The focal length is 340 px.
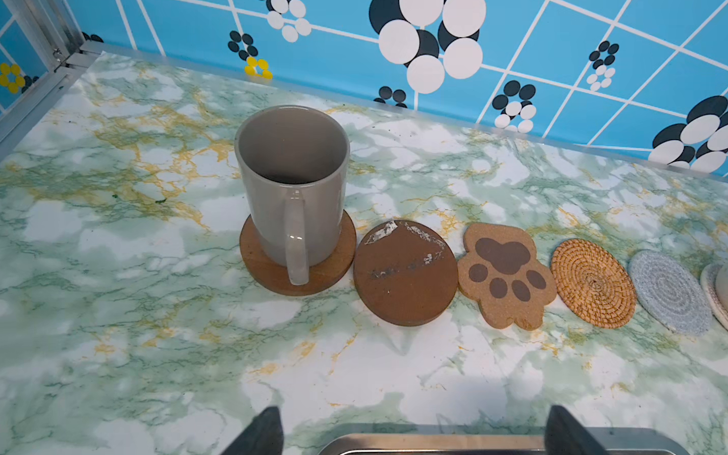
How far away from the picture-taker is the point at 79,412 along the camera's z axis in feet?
0.896

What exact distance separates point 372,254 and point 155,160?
0.828 ft

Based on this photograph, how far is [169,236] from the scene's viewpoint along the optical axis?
0.354 m

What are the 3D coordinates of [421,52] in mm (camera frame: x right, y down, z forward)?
(84, -229, 472)

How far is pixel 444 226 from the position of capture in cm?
39.6

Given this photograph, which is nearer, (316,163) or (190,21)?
(316,163)

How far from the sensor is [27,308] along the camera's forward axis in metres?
0.308

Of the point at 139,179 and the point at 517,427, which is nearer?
the point at 517,427

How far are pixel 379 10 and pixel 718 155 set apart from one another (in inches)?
25.04

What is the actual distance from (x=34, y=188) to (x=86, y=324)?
0.149 m

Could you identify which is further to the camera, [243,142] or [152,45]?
[152,45]

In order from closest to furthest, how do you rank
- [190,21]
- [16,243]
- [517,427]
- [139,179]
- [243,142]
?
[243,142], [517,427], [16,243], [139,179], [190,21]

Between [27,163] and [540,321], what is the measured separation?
527 millimetres

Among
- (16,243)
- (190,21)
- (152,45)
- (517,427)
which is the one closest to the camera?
(517,427)

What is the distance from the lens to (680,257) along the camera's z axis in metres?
0.411

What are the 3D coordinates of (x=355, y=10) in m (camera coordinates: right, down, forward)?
(-0.007, -0.260, 0.446)

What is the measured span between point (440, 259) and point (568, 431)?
283 millimetres

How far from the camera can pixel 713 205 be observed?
0.477 m

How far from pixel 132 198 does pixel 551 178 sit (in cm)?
50.7

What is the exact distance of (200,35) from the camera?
496 millimetres

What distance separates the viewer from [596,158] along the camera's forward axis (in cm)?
50.0

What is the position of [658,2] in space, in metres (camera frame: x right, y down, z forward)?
(0.372, -0.266, 0.381)

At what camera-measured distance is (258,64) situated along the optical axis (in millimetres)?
517
